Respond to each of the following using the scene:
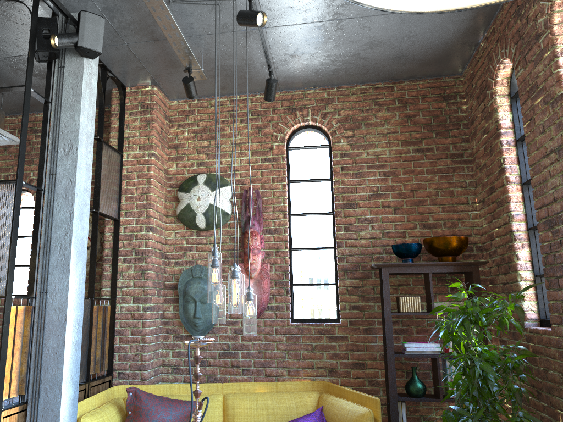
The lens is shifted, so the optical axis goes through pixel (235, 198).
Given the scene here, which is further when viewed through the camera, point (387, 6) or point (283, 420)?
point (283, 420)

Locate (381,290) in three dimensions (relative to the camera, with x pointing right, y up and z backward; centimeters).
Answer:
(117, -74, -387)

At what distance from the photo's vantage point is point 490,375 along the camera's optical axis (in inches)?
101

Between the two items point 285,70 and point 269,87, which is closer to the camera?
point 269,87

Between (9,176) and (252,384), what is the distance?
3.13 metres

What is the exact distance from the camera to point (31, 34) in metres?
3.00

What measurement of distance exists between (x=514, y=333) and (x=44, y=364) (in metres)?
3.03

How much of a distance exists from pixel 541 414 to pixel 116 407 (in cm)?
275

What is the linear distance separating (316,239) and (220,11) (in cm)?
208

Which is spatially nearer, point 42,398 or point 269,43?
point 42,398

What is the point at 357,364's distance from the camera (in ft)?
12.8

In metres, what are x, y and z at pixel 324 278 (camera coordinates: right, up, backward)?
(0.78, -0.69, -4.21)

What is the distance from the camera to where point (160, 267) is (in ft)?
14.0

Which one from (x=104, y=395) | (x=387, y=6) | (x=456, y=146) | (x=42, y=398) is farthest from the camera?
(x=456, y=146)

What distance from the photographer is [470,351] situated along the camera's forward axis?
8.67ft

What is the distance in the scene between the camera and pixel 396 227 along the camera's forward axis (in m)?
4.06

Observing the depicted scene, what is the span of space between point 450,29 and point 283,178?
5.70 feet

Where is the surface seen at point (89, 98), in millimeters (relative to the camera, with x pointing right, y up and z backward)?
(-982, 670, -3248)

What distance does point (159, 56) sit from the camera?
3.89 m

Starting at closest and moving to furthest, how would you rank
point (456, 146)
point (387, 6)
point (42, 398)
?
point (387, 6) < point (42, 398) < point (456, 146)

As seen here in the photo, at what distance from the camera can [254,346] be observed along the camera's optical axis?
4079 mm

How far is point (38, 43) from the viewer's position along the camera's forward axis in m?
3.10

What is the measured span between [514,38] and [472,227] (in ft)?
5.09
